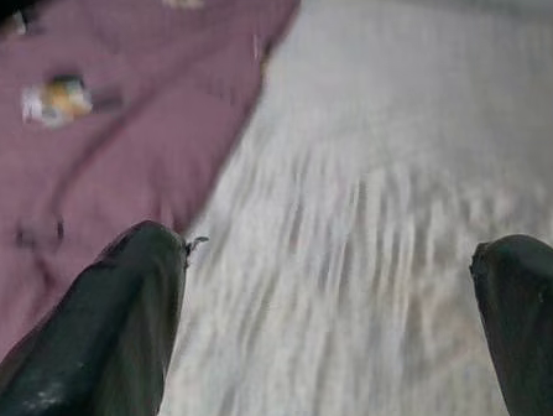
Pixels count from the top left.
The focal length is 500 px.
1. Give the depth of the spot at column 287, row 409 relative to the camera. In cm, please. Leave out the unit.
43.7
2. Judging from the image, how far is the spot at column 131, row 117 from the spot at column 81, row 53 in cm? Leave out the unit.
24.3
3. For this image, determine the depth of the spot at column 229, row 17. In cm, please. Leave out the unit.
103.8
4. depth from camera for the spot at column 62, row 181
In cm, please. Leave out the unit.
60.5
